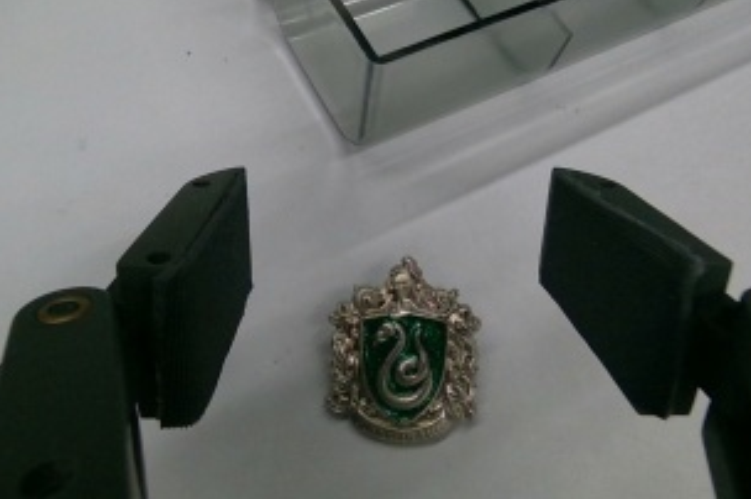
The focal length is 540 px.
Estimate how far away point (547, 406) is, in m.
0.125
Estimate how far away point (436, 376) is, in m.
0.117
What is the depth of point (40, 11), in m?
0.165
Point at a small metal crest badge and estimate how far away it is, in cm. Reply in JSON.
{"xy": [403, 327], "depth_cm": 11.7}
